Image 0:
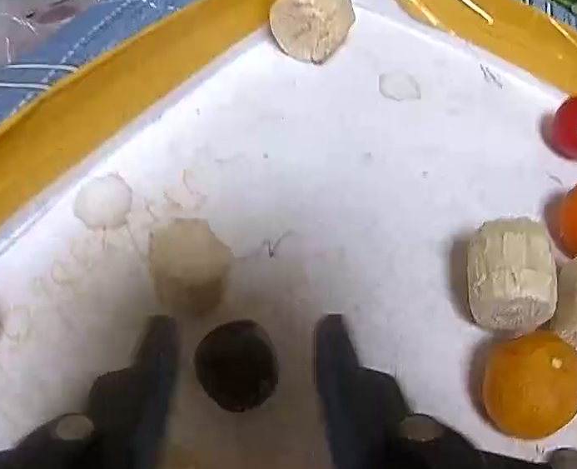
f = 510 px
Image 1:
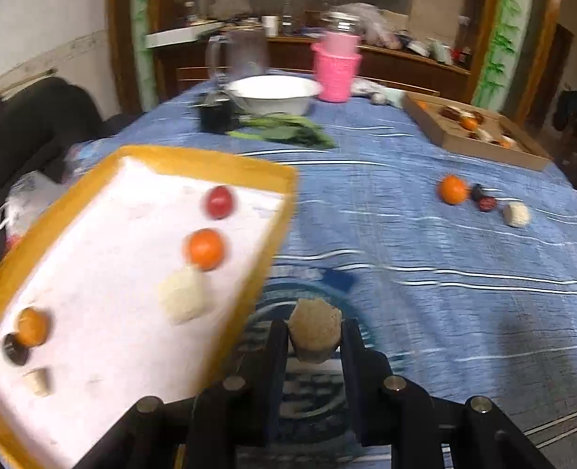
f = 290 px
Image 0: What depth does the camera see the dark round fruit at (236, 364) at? 0.127 m
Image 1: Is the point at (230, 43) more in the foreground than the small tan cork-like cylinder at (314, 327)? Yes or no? No
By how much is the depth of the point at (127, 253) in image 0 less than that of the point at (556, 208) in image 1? 0.162 m
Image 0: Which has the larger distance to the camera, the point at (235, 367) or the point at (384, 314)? The point at (384, 314)
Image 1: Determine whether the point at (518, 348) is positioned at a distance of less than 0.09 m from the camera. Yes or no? No
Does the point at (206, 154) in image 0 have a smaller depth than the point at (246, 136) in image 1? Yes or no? Yes
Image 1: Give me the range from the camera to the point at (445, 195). 0.296 m
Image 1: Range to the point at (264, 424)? 0.063 m
